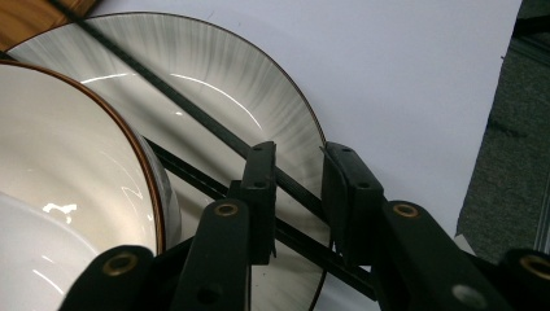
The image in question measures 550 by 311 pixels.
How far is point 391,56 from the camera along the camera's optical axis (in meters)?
0.170

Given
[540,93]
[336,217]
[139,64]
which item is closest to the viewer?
[336,217]

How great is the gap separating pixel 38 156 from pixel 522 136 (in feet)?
3.674

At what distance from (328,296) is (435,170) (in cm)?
8.7

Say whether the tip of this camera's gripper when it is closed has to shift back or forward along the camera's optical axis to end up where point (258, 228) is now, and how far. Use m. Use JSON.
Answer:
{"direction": "back", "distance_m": 0.036}

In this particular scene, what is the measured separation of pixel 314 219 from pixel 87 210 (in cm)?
9.6

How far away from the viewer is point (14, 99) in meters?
0.094

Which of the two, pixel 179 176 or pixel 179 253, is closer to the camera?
pixel 179 253

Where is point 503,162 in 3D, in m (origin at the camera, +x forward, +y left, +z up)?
(0.824, -0.676, -0.022)

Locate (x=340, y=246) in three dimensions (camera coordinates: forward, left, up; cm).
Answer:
(8.2, -1.9, -2.7)

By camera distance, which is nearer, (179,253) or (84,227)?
(179,253)

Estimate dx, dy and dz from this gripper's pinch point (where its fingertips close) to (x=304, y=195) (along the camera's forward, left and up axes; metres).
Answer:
(0.006, -0.004, -0.010)

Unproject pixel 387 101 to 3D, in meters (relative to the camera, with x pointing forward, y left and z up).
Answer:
(0.162, -0.065, 0.031)

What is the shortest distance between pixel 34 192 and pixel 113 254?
8.9cm

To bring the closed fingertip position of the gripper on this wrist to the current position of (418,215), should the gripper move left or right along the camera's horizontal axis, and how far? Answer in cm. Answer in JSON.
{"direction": "right", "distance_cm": 2.6}

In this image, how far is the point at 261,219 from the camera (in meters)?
0.076

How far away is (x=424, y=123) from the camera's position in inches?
6.26

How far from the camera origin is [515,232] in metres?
0.776

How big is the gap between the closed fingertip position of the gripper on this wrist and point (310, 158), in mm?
19

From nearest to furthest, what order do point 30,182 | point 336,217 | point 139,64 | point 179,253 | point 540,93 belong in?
point 179,253, point 336,217, point 30,182, point 139,64, point 540,93

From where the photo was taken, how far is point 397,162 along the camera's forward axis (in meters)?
0.152

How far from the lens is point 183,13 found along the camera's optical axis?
6.84 inches

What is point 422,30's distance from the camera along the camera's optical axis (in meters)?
0.176

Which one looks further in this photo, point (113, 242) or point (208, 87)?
point (208, 87)

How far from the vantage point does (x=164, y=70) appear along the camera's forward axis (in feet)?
0.492
